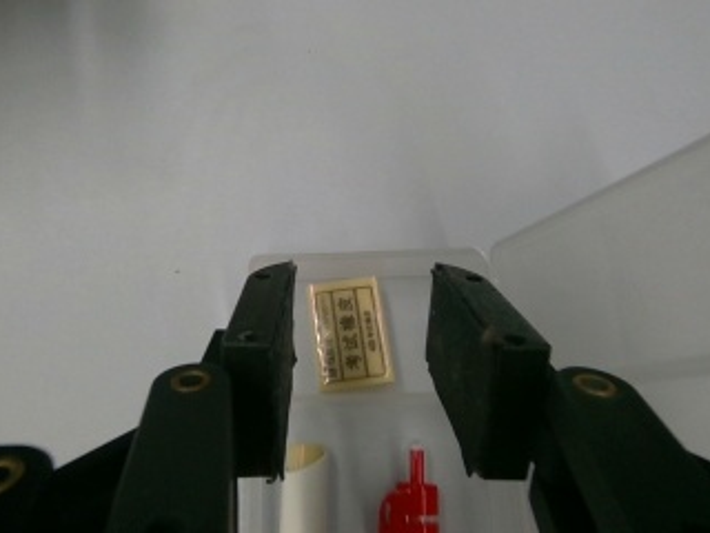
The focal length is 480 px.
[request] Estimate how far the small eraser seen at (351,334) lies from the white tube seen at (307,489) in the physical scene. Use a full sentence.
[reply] The actual distance between the white tube seen at (307,489) and the small eraser seen at (351,334) is close to 4.4cm.
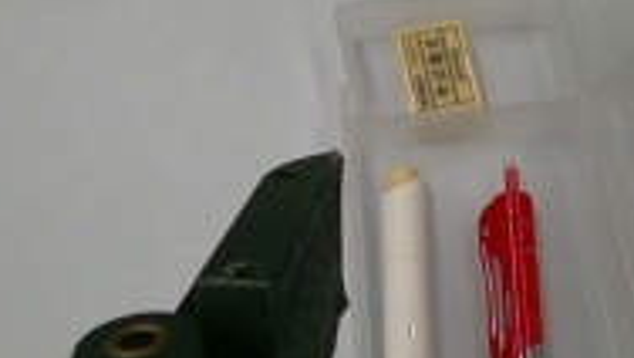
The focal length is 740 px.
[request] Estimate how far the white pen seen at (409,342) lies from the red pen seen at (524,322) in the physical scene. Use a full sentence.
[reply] The actual distance between the red pen seen at (524,322) and the white pen seen at (409,342) is close to 3.1cm.
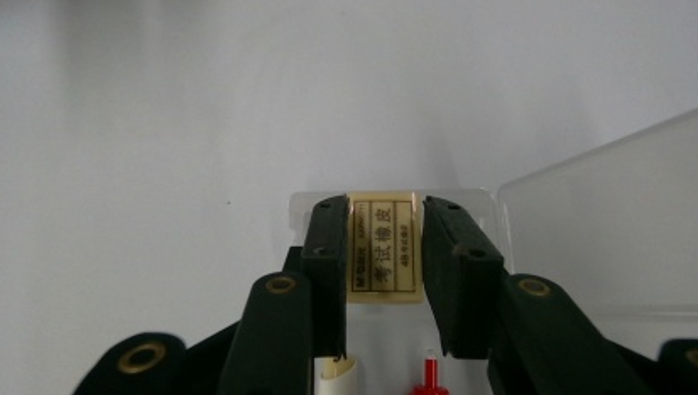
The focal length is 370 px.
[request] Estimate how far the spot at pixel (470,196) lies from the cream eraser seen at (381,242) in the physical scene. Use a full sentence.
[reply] The actual distance between the cream eraser seen at (381,242) and the spot at pixel (470,196) is close to 7.6cm.
